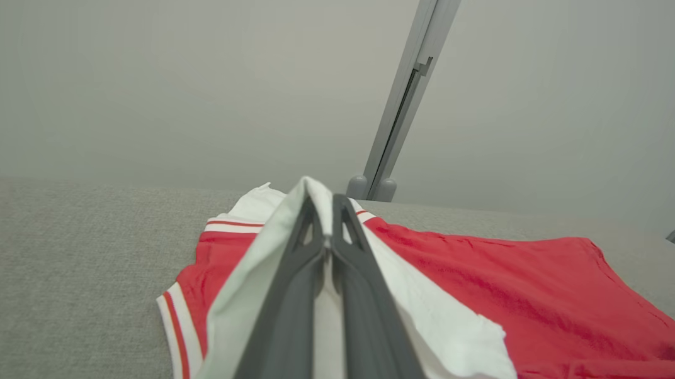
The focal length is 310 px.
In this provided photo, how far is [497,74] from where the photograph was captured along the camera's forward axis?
22.97 inches

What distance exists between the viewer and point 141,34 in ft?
1.475

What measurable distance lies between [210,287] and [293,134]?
41.7 cm

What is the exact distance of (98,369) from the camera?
15.3 cm

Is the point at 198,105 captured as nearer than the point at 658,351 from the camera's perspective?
No

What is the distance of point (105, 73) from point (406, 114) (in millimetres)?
526

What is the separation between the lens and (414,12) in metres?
0.501

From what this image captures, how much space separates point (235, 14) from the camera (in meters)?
0.457

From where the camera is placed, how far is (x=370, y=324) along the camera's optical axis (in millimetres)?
63

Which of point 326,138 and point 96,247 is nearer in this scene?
point 96,247

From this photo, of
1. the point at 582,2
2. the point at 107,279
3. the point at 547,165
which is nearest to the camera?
the point at 107,279

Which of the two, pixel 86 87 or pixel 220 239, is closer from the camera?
pixel 220 239

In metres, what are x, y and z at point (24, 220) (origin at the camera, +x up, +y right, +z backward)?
(-0.024, -0.245, -0.227)

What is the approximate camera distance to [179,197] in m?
0.296

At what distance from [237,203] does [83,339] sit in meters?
0.161

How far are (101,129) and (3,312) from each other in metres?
0.450

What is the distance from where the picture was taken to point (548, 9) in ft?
1.728

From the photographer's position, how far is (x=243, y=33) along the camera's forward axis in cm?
47.3

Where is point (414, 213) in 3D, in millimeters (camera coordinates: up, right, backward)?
(-29, 92, -368)

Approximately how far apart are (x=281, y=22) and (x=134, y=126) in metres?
0.312

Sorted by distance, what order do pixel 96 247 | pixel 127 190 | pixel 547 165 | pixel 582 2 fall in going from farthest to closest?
pixel 547 165 > pixel 582 2 > pixel 127 190 > pixel 96 247

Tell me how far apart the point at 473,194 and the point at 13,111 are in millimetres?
920

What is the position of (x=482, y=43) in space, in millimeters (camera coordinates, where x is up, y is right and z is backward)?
(265, 262, -546)
